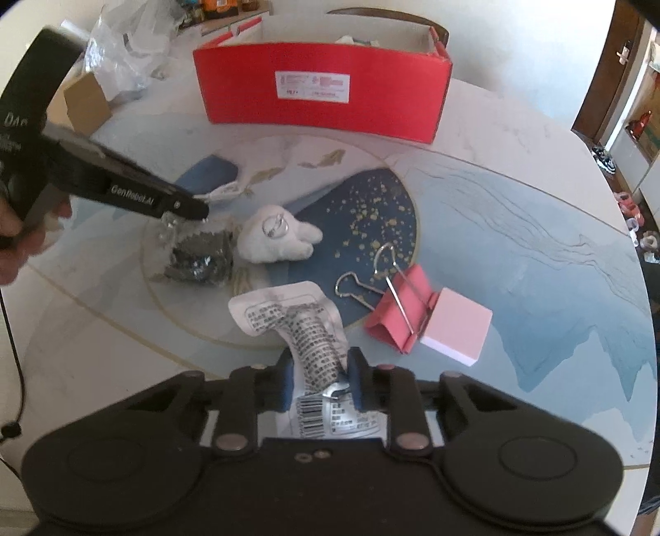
1. Pick the farther one: the pink notepad at (458, 330) or the point at (228, 42).
the point at (228, 42)
2. Does the printed sachet at (305, 325) appear closer to the camera than the red binder clip at (395, 317) in this picture? (Y/N)
Y
3. From where the camera sits, does the point at (410, 159) lie nearer than the white plush at (276, 239)? (Y/N)
N
4. What's the camera's distance to the point at (504, 218)?
roughly 25.8 centimetres
5. From the camera, how far is the point at (308, 76)?
roughly 27.2 centimetres
